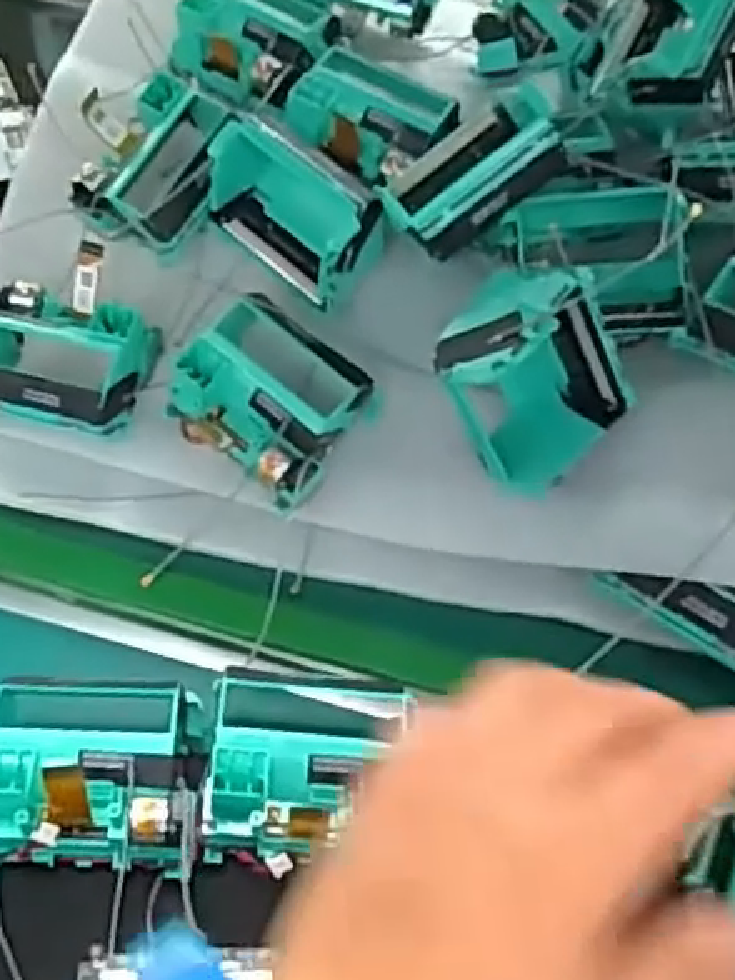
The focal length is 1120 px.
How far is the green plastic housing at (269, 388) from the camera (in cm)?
44.2
